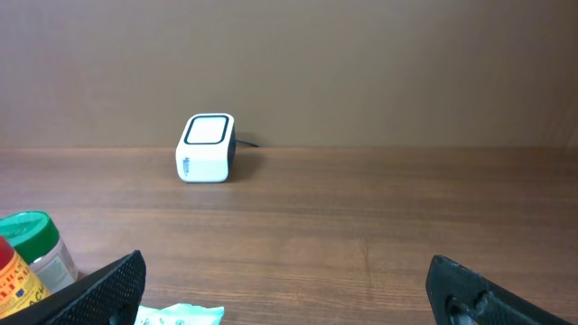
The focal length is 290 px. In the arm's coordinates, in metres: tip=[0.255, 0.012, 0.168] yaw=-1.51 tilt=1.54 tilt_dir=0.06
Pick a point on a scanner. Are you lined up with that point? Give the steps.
Scanner: pixel (206, 146)
Where the gripper would land if it went straight down: below the picture
Error right in the picture ≈ -0.142 m
Error up in the picture ≈ 0.390 m
Picture right, in the arm's axes = (cos(yaw), sin(yaw)) = (cos(-1.51), sin(-1.51)) = (0.061, -0.998)
Picture up, in the arm's axes = (-sin(yaw), cos(yaw)) = (0.998, 0.061)
Move = error right × picture right + error up × picture up = -0.142 × (0.061, -0.998) + 0.390 × (0.998, 0.061) = (0.381, 0.166) m
Target = tip + move = (0.255, 0.012) + (0.381, 0.166) = (0.636, 0.178) m
Length of the move = √(0.381² + 0.166²) = 0.416 m
Lined up (within 0.02 m)? 0.416 ≥ 0.02, so no
